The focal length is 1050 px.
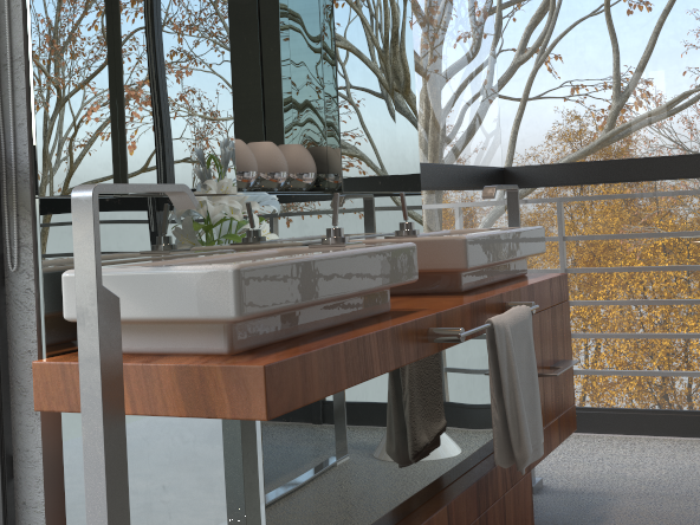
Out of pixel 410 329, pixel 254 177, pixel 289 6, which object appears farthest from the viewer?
pixel 289 6

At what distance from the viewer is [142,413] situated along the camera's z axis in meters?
1.67

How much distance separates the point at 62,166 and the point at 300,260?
1.52 feet

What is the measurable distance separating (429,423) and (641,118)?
14.5m

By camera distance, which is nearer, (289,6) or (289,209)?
(289,209)

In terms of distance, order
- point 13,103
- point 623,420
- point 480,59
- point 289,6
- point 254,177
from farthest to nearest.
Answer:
point 480,59 > point 623,420 > point 289,6 > point 254,177 > point 13,103

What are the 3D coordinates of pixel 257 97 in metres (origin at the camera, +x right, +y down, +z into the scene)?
(-0.26, -0.46, 2.91)

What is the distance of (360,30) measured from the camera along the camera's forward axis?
117 inches

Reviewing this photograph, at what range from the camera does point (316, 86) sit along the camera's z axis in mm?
2868

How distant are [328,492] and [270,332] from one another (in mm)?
299

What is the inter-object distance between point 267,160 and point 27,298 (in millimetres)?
924

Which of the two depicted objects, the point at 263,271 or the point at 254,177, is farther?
the point at 254,177

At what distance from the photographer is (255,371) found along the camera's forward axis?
5.18 feet

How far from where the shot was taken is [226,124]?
2323 mm

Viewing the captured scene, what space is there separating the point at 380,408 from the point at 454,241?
656 mm

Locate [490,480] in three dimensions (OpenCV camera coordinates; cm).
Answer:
(33, 51, 249)

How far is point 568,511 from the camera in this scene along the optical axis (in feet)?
10.5

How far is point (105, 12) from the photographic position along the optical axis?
198cm

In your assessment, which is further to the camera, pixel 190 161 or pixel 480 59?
pixel 480 59

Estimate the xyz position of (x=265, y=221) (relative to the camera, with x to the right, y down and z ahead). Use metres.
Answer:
(-0.20, -0.10, 2.51)

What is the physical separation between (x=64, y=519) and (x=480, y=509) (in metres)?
0.97

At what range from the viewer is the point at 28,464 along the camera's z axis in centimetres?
184

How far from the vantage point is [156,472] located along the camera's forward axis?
175 cm
